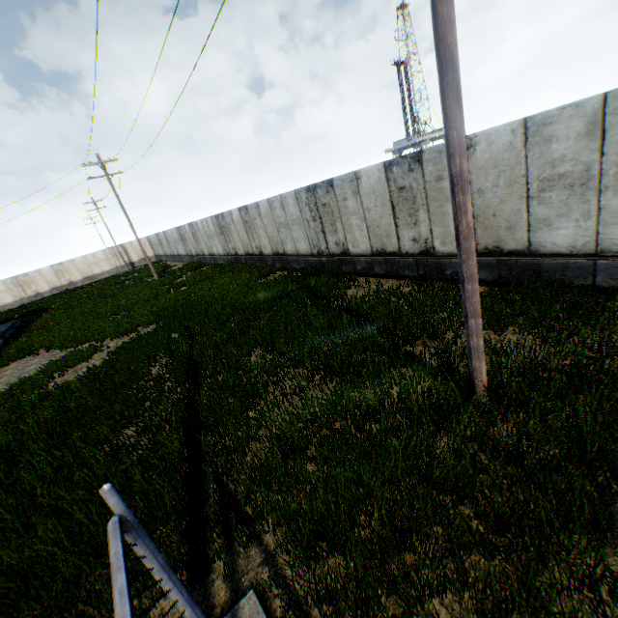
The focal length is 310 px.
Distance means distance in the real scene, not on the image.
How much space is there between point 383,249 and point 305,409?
688cm

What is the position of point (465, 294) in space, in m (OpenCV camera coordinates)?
(2.06, -0.20, 4.06)

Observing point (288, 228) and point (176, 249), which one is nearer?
point (288, 228)

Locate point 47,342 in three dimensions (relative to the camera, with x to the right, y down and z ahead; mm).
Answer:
(-12779, 1630, 15117)

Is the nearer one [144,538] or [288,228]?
[144,538]

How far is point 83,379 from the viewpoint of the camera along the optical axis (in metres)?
9.09

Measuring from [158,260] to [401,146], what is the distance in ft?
222

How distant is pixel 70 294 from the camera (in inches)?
1373

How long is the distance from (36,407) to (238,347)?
585 centimetres

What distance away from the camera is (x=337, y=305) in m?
9.26

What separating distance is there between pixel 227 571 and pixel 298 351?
176 inches

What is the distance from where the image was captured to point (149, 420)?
5910 mm

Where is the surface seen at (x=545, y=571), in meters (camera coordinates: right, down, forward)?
(2.15, 2.39, 2.81)

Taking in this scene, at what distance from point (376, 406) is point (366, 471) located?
4.15ft

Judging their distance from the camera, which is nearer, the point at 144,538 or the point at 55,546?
the point at 144,538

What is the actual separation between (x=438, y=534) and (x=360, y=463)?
1.03m

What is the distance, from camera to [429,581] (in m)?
2.81

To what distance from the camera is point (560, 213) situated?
648 centimetres

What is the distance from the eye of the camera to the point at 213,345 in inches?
353

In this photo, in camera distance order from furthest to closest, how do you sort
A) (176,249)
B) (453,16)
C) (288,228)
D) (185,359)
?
(176,249)
(288,228)
(185,359)
(453,16)

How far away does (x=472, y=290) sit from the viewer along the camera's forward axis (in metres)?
4.00

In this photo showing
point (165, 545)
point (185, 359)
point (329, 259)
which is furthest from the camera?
point (329, 259)

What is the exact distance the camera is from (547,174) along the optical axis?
6.36 metres
